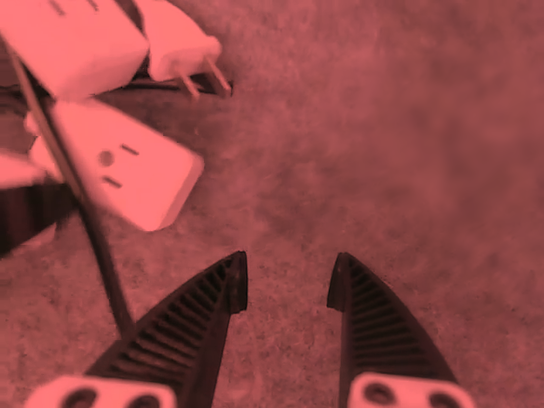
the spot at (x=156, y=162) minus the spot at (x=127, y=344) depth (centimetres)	3.4
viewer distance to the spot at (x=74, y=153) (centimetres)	12.3
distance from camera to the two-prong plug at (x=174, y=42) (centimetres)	12.6
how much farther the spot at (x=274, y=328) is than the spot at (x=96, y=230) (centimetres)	3.0
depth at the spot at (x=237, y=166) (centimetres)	14.8
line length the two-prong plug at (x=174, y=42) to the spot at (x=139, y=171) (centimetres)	4.4
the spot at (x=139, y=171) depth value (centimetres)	12.0
